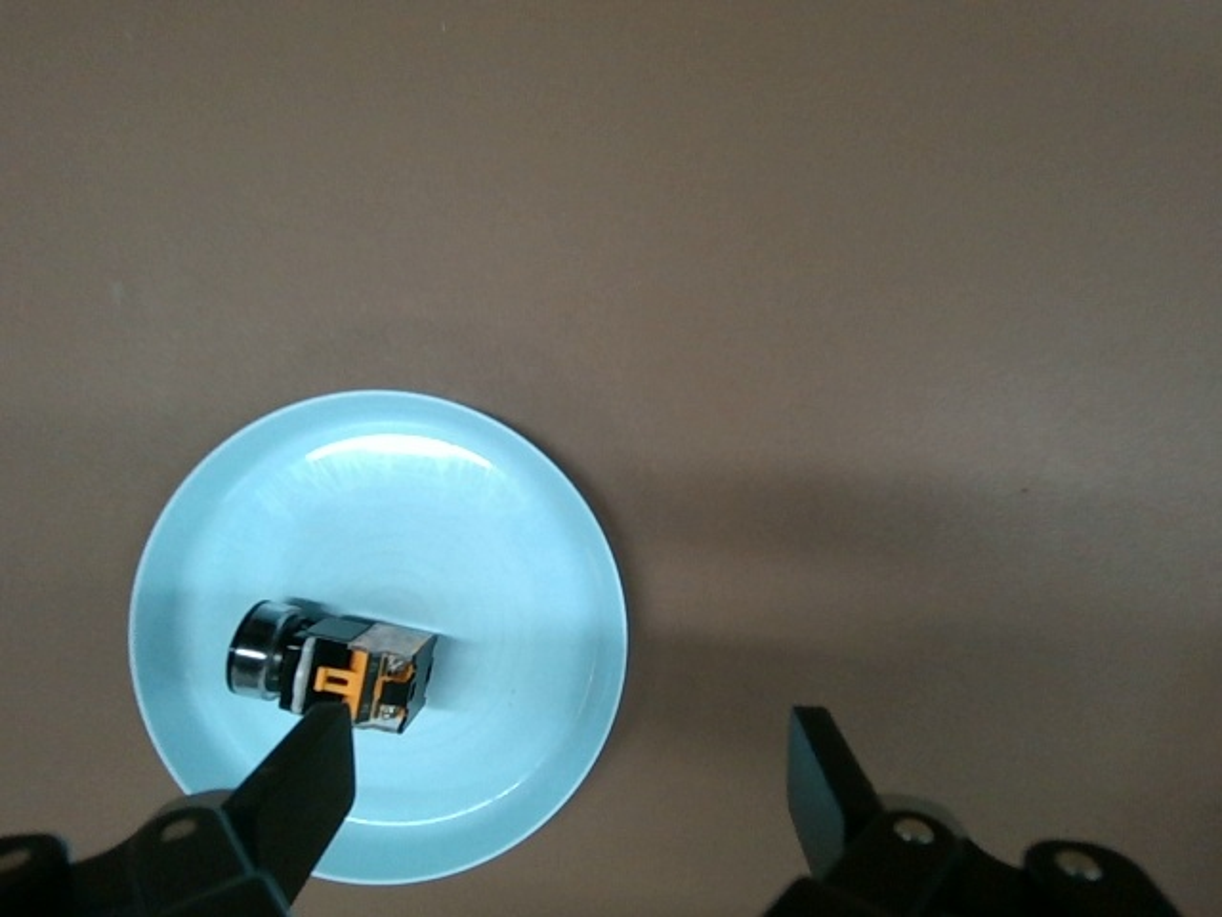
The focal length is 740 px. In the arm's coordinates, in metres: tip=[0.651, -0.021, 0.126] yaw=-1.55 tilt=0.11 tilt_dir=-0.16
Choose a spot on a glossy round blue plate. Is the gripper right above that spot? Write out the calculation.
Glossy round blue plate: at (499, 516)
Going straight down, the gripper lands at: (585, 634)
Gap right in the image ≈ -0.032 m
Gap up in the image ≈ 0.046 m
Image right, in the arm's axes = (cos(yaw), sin(yaw)) = (cos(-1.55), sin(-1.55)) = (0.021, -1.000)
Image up, in the arm's axes = (-sin(yaw), cos(yaw)) = (1.000, 0.021)
Move = gap right × image right + gap up × image up = -0.032 × (0.021, -1.000) + 0.046 × (1.000, 0.021) = (0.045, 0.033) m
New position = tip + move = (0.651, -0.021) + (0.045, 0.033) = (0.696, 0.012) m
Distance to move = √(0.045² + 0.033²) = 0.056 m
Lined up (within 0.02 m)? 0.056 ≥ 0.02, so no
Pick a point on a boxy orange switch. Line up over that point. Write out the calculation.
Boxy orange switch: at (346, 669)
Going straight down, the gripper lands at: (585, 634)
Gap right in the image ≈ -0.083 m
Gap up in the image ≈ -0.005 m
Image right, in the arm's axes = (cos(yaw), sin(yaw)) = (cos(-1.55), sin(-1.55)) = (0.021, -1.000)
Image up, in the arm's axes = (-sin(yaw), cos(yaw)) = (1.000, 0.021)
Move = gap right × image right + gap up × image up = -0.083 × (0.021, -1.000) + (-0.005) × (1.000, 0.021) = (-0.007, 0.083) m
New position = tip + move = (0.651, -0.021) + (-0.007, 0.083) = (0.644, 0.062) m
Distance to move = √((-0.007)² + 0.083²) = 0.083 m
Lined up already (within 0.02 m)? 0.083 ≥ 0.02, so no
